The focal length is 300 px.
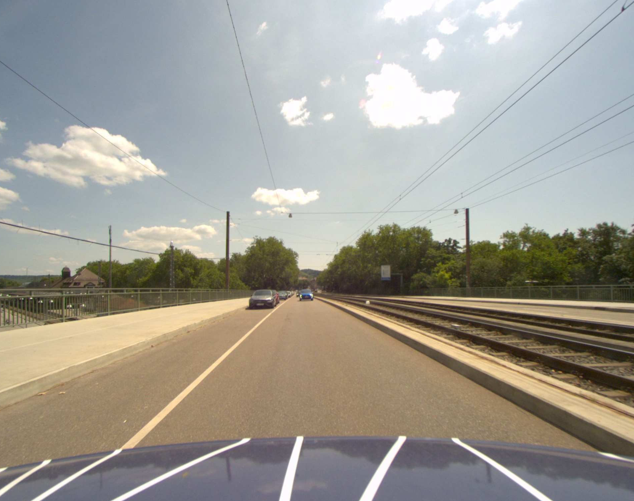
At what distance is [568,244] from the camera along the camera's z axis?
53805 millimetres

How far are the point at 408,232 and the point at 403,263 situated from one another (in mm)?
6800

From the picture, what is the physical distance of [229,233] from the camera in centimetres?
3881

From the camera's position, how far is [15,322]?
8384 millimetres

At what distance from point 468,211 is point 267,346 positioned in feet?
128

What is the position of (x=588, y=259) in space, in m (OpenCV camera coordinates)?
(46.68, 1.88, 55.22)

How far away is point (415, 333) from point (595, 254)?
60934 mm

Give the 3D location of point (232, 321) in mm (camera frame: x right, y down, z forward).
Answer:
(-4130, 3475, 14211)

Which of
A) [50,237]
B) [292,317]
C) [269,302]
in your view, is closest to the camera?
[50,237]

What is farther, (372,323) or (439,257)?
(439,257)

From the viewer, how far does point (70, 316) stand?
1058 cm

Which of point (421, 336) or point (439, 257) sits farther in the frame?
point (439, 257)

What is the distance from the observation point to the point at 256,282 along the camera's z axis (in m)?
75.6

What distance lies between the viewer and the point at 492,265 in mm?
46121

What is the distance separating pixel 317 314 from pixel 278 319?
3.44 meters

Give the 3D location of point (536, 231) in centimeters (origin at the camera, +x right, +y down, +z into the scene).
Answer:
(3747, -293, 5493)

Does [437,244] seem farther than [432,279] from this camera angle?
Yes

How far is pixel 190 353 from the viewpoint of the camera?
7.35m

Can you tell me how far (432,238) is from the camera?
64.7 meters

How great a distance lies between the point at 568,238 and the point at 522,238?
10.8 m

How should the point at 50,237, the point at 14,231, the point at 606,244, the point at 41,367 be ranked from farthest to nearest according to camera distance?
the point at 606,244 > the point at 50,237 > the point at 14,231 > the point at 41,367

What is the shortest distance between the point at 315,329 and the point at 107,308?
366 inches

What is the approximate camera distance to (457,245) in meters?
65.2
